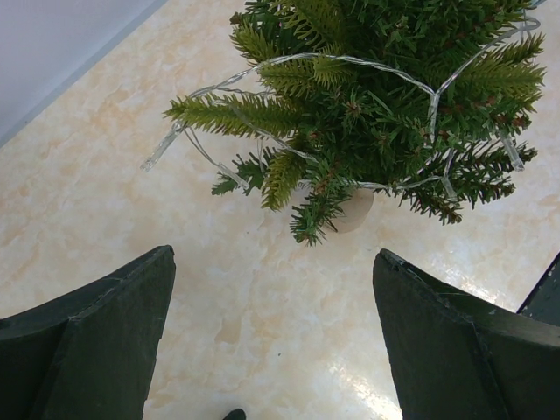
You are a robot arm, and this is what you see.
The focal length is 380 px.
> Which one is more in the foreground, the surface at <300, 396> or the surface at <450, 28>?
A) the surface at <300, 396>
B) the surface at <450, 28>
B)
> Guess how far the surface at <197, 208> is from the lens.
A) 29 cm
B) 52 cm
B)
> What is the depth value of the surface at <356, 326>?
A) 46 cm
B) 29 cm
A)
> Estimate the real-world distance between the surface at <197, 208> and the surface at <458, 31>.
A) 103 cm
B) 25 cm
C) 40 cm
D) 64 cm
C)
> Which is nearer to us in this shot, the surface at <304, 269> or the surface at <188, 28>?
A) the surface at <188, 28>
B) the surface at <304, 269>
B)
